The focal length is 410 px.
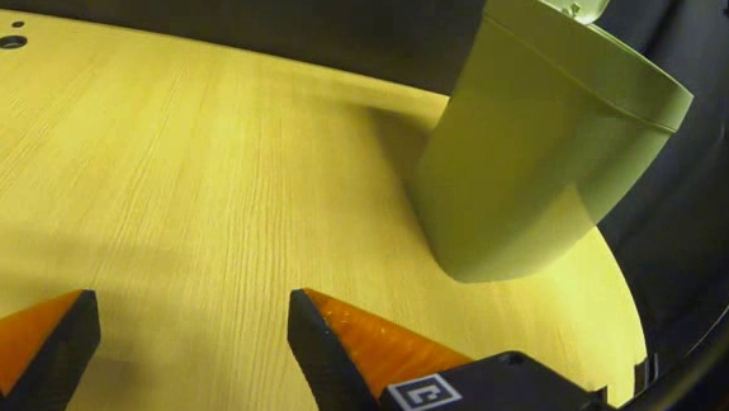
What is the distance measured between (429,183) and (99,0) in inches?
21.88

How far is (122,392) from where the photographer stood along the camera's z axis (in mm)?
214

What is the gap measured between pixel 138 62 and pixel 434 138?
0.418 m

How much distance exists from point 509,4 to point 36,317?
1.348 feet

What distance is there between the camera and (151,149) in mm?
375

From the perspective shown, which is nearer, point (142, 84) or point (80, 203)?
point (80, 203)

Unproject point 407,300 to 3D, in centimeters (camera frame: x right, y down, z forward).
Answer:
(4.8, 10.3, 38.8)

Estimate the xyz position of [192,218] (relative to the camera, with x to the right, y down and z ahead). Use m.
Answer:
(-0.152, 0.017, 0.341)

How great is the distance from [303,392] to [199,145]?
1.015ft

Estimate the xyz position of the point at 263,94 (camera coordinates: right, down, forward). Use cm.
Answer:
(-13.8, -17.6, 53.4)

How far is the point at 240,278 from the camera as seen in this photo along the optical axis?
32.4cm

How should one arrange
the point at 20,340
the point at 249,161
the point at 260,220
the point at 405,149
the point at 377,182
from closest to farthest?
the point at 20,340, the point at 260,220, the point at 249,161, the point at 377,182, the point at 405,149

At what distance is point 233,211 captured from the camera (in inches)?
14.59

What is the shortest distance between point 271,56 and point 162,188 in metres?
0.390

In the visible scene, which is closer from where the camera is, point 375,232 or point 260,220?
point 260,220

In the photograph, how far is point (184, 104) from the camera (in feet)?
1.469

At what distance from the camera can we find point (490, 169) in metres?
0.371

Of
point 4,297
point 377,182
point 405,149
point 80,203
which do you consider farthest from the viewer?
point 405,149

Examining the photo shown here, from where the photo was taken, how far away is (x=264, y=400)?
0.261 meters

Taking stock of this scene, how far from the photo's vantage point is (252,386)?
0.264 m

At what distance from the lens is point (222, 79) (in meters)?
0.521

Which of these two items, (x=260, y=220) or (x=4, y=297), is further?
(x=260, y=220)

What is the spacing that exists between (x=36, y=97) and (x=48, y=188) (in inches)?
6.73
